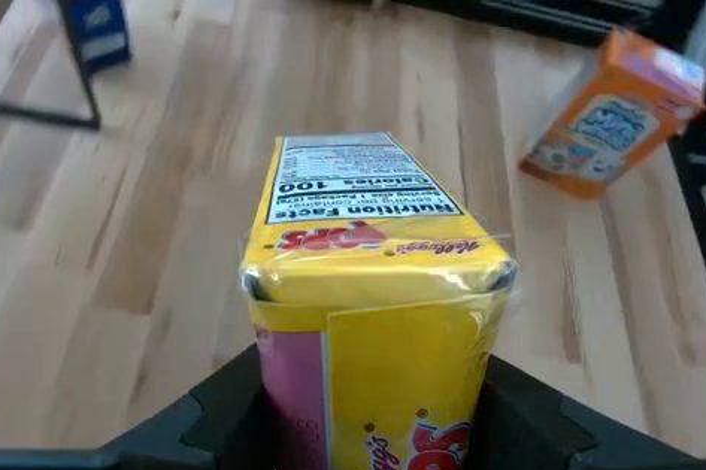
**need width of the orange box
Use m. Roughly is fine. Tell me briefly.**
Around 0.08m across.

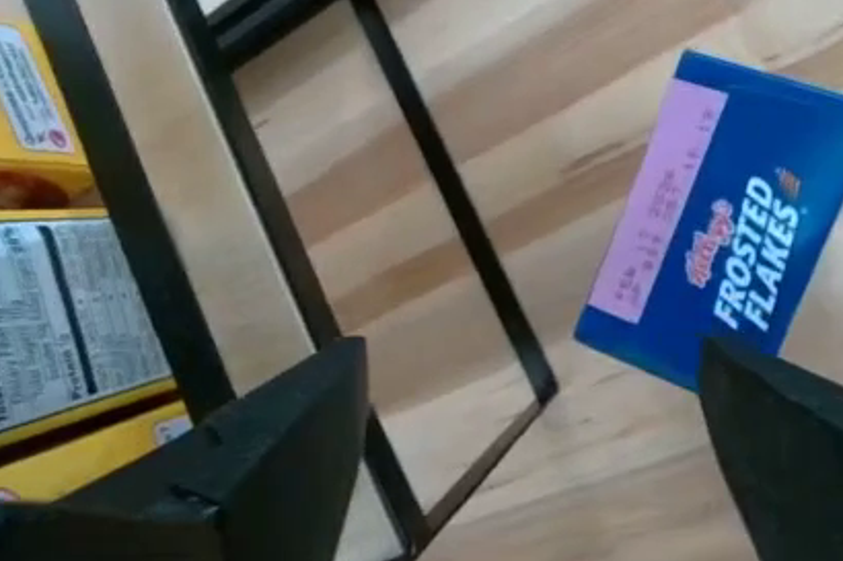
**need width of the box
Use m. Roughly is fine. Tell me briefly.**
Around 0.04m across.

